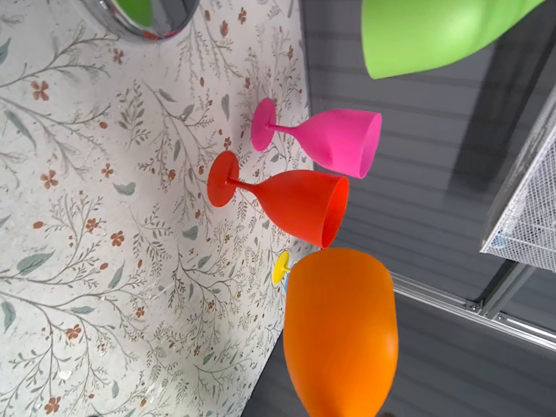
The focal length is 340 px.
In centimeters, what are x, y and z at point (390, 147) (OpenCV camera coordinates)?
(21.9, -11.1, 72.9)

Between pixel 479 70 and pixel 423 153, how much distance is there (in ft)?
0.563

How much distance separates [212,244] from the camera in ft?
1.650

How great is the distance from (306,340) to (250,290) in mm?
470

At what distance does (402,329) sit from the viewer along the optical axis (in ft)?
3.155

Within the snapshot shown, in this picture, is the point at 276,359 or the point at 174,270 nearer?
the point at 174,270

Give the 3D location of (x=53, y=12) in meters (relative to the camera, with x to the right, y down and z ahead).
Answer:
(-0.161, -0.130, 0.238)

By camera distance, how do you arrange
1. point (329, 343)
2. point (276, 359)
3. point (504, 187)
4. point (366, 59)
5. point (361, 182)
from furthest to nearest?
point (276, 359) > point (361, 182) > point (504, 187) > point (366, 59) > point (329, 343)

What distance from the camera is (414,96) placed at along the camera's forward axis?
63.1cm

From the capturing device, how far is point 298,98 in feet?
2.094

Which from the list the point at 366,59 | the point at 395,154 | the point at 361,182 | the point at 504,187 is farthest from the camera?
the point at 361,182

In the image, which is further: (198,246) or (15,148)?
(198,246)

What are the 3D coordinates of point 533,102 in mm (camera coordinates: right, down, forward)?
(367, -140, 559)

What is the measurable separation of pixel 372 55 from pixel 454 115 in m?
0.400

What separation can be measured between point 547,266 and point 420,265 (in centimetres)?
37.7

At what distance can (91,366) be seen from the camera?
0.339 m

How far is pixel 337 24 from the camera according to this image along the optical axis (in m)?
0.604

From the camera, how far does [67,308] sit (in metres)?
0.297

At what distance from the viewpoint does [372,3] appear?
0.271m

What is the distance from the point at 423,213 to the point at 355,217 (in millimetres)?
174

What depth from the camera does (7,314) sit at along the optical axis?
0.248 meters

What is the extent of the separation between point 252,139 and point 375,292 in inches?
13.88

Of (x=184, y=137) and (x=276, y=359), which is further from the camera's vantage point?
(x=276, y=359)
